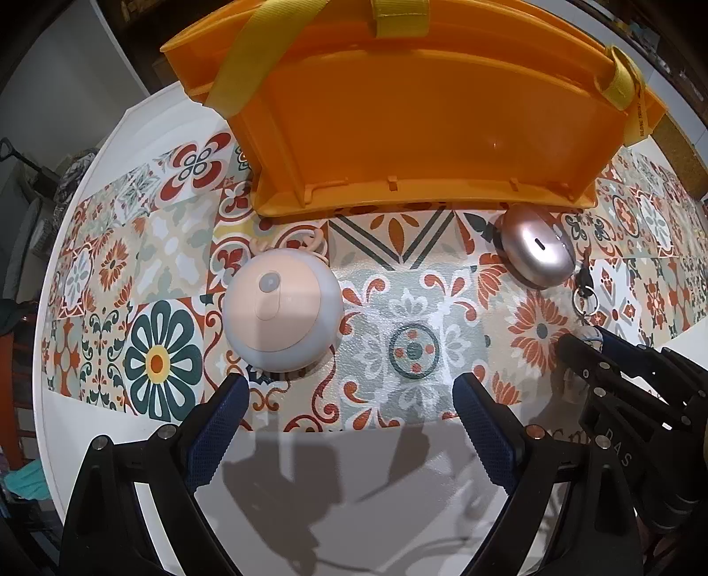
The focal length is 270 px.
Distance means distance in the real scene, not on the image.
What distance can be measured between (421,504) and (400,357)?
95 millimetres

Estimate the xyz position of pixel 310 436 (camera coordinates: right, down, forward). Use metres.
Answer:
(-0.023, 0.079, 0.145)

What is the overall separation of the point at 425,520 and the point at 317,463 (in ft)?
0.259

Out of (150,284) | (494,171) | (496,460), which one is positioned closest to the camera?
(496,460)

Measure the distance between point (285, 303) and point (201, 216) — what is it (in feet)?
0.451

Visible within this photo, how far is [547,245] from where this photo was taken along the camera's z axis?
13.7 cm

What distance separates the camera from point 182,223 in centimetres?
20.0

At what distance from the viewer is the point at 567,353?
0.130 metres

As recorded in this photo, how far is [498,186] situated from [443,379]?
0.142 m

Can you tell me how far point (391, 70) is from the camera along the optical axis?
0.272ft

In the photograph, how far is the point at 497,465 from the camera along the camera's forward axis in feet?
0.218

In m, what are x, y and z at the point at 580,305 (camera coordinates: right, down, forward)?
(0.173, 0.003, 0.151)

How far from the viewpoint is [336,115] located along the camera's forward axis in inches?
4.46

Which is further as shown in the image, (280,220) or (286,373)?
(280,220)

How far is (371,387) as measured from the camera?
151mm

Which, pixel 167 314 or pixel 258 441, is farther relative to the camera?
pixel 167 314

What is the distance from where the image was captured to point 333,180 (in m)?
0.170

